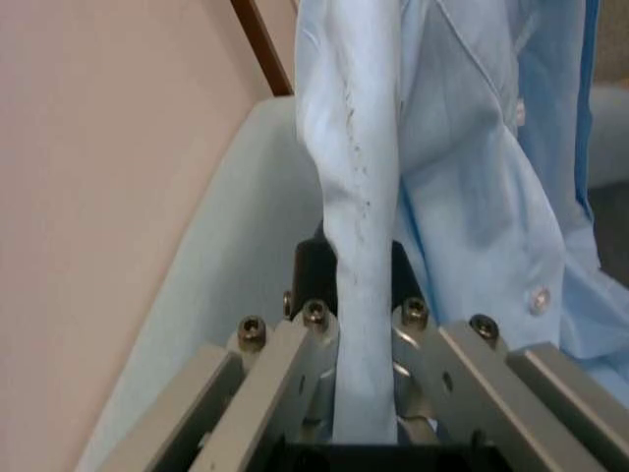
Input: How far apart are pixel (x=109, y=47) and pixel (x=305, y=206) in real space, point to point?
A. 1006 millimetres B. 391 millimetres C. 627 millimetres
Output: B
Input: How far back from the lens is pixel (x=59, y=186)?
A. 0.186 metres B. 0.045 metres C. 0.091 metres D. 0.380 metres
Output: D
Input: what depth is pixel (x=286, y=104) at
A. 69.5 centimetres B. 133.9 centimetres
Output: A
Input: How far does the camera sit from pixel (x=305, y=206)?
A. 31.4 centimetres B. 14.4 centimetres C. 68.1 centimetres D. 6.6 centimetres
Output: C
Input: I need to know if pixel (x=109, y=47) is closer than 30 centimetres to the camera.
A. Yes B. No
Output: B
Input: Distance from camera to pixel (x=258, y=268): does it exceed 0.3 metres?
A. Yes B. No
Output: A
